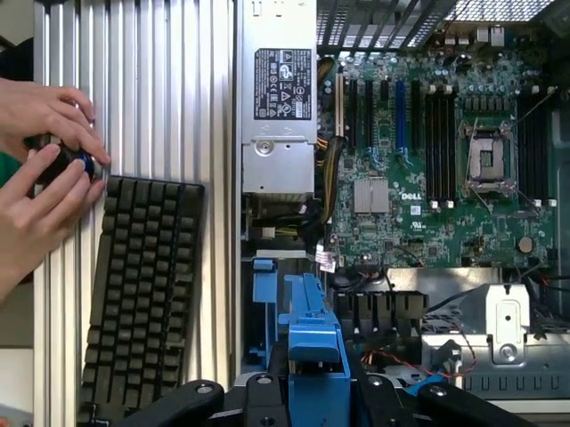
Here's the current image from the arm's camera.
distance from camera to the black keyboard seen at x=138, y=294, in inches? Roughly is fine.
18 inches
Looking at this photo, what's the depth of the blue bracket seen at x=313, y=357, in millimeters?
107 millimeters
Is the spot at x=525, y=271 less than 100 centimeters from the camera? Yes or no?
Yes
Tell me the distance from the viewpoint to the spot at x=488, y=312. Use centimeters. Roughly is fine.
38 centimeters
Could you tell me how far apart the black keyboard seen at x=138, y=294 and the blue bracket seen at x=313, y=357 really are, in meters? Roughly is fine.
0.39 meters
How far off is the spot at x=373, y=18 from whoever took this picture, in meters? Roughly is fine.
0.39 meters
